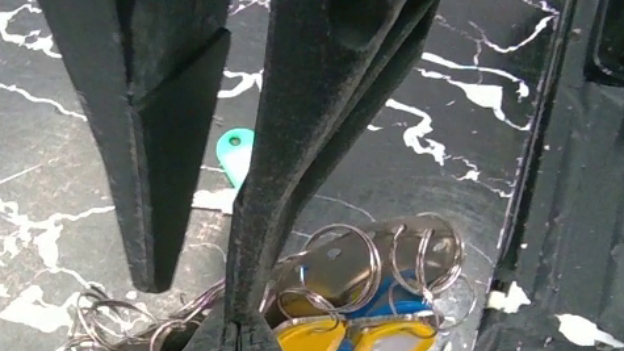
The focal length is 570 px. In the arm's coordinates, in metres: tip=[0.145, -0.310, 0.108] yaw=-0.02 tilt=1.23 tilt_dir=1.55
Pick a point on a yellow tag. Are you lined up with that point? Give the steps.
Yellow tag: pixel (390, 343)
Where the gripper would land if it went straight down: (238, 317)
Gap right in the picture ≈ 0.045 m
Gap up in the picture ≈ -0.003 m
Picture right, in the arm's axes = (cos(yaw), sin(yaw)) = (cos(-0.02), sin(-0.02)) = (1.000, -0.020)
Picture up, in the arm's axes = (-sin(yaw), cos(yaw)) = (0.020, 1.000)
Move = gap right × picture right + gap up × picture up = 0.045 × (1.000, -0.020) + (-0.003) × (0.020, 1.000) = (0.045, -0.004) m
Goal = tip + move = (0.145, -0.310) + (0.045, -0.004) = (0.190, -0.314) m
Distance to move = √(0.045² + (-0.004)²) = 0.045 m
Lined up (within 0.02 m)? 0.045 ≥ 0.02, so no
